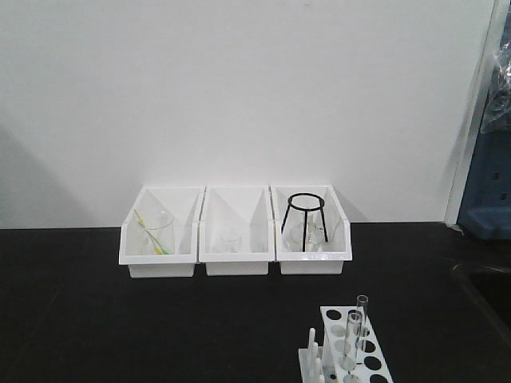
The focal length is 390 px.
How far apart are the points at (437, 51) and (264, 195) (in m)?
0.507
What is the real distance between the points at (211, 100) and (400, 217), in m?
0.572
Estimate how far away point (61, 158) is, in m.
0.942
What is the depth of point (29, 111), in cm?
89.1
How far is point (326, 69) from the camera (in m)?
0.872
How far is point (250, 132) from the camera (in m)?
0.925
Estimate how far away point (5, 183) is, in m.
0.949
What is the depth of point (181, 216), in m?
0.993
